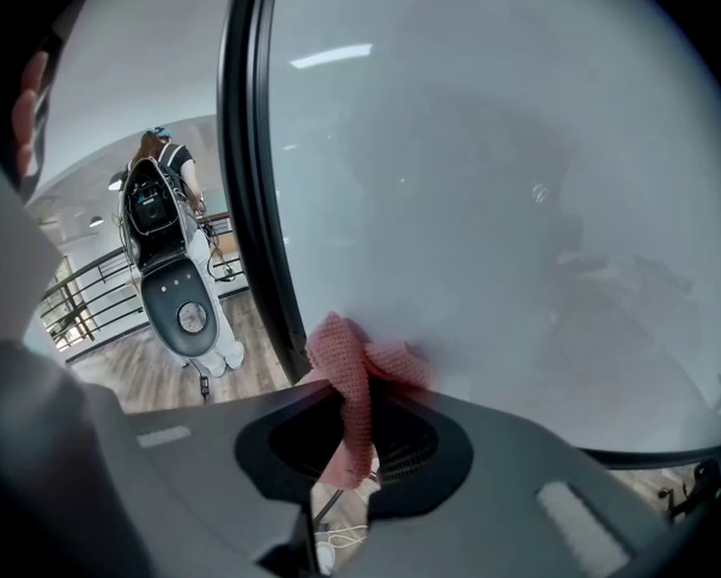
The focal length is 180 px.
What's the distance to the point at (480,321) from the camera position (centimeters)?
Maybe 7.6 centimetres.

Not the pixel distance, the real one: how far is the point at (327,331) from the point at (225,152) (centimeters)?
Close to 12.9 centimetres.

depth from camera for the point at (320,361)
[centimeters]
Roughly 9.0 centimetres from the viewpoint.

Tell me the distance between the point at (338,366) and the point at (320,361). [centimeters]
I'd say 1.0 centimetres.

